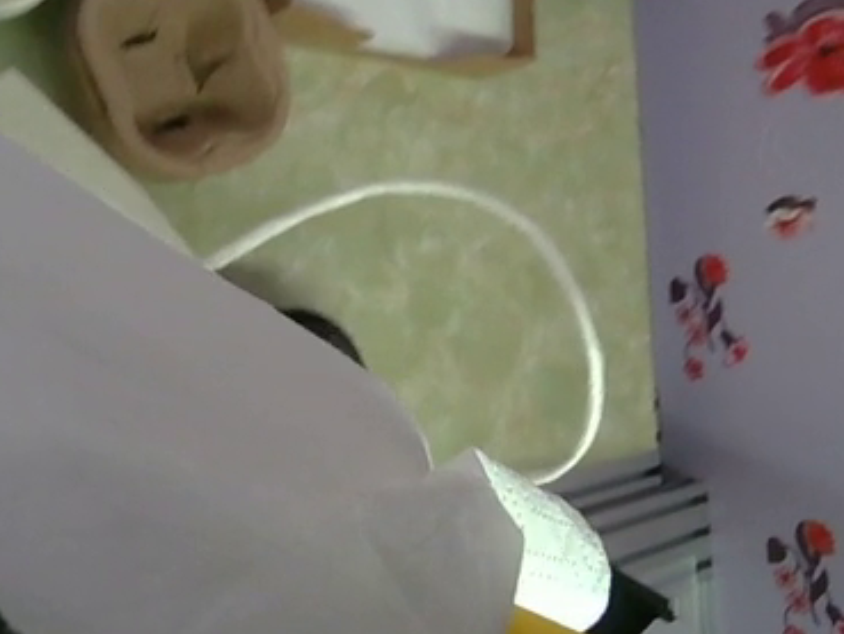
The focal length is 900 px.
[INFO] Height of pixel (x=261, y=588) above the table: 40.5cm.
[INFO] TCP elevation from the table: 38.9cm.
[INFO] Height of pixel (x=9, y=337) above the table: 38.2cm.
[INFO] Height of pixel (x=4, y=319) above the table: 38.0cm.
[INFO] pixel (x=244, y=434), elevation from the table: 39.3cm.
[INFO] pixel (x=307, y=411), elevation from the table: 39.1cm.
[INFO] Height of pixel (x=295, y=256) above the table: 0.0cm.
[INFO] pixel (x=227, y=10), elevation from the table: 5.4cm.
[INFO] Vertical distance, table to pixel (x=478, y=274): 0.0cm.
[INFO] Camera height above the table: 46.3cm.
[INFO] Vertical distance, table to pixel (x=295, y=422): 39.2cm.
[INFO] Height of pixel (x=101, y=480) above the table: 39.5cm.
